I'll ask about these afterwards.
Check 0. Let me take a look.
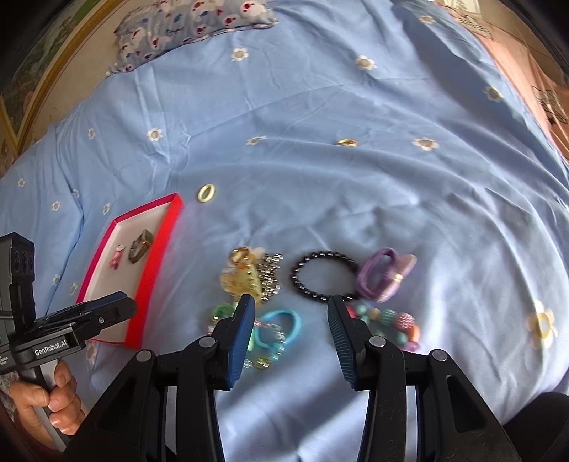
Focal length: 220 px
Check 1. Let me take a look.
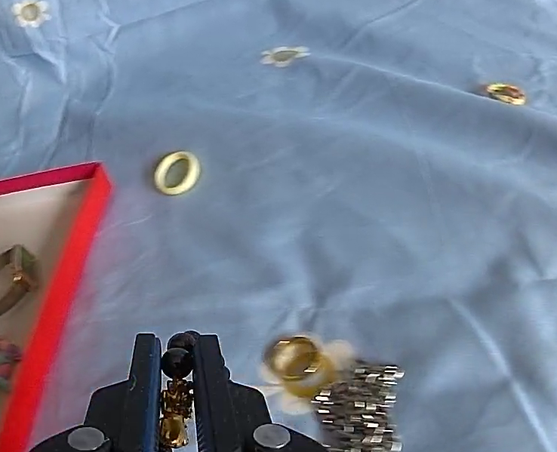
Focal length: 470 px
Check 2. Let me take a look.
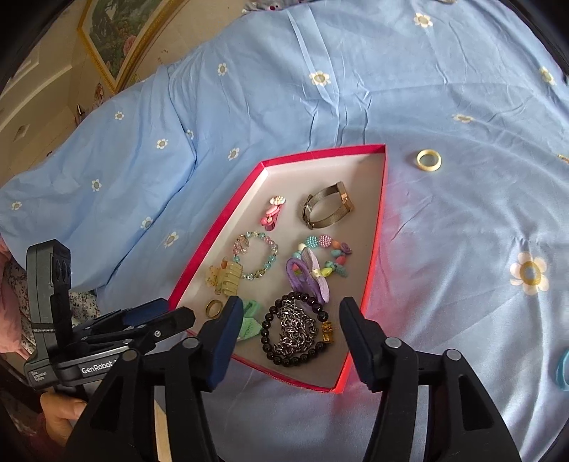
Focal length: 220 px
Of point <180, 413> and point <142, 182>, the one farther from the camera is point <142, 182>.
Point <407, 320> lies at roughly 131 mm from the camera.
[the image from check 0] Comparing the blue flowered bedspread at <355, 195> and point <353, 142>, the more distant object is point <353, 142>.
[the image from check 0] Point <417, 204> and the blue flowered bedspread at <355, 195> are 74 mm apart.
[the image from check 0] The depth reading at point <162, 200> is 372 mm.
